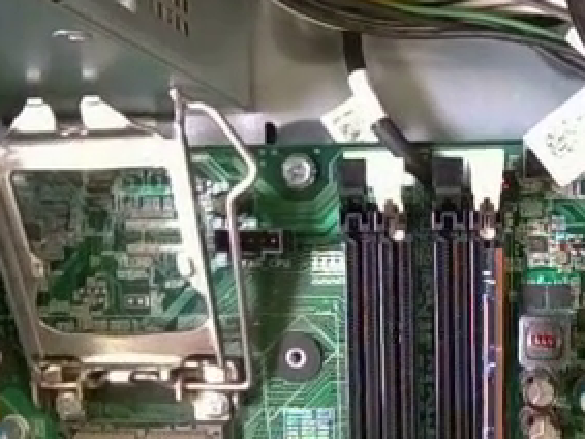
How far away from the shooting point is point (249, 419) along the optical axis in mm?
197

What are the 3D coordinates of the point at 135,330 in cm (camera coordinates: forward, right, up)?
(20.4, -3.7, -2.7)

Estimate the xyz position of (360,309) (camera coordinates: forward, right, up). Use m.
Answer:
(0.187, 0.016, -0.021)

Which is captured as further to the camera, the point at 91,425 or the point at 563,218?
the point at 91,425

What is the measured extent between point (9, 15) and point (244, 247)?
7.9 centimetres

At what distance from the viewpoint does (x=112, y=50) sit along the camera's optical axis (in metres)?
0.145

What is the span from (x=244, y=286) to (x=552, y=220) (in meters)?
0.071

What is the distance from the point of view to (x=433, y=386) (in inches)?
7.23

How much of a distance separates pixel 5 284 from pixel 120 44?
93 mm

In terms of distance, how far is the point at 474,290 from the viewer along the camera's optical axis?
0.581 ft

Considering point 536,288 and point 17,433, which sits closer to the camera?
point 536,288

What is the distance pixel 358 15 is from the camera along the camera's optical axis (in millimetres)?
189

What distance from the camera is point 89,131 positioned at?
179 millimetres

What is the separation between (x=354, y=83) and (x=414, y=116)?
17mm

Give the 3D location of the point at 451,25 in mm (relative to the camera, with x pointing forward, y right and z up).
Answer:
(186, 36, 43)

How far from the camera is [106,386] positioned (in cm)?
20.3

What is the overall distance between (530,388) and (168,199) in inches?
3.75

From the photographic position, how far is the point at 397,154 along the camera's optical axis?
184mm

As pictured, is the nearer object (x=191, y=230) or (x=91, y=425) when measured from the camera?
(x=191, y=230)

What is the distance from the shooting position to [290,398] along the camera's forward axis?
0.195 metres

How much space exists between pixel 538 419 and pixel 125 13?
0.114m
